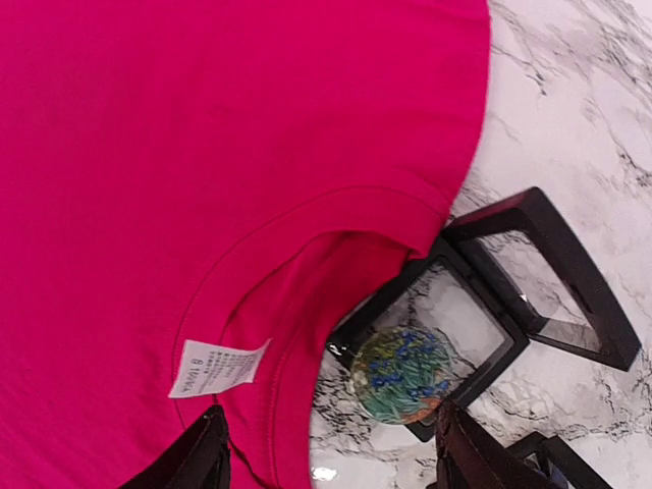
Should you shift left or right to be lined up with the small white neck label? Left.
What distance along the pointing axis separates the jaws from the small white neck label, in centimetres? Around 2.0 cm.
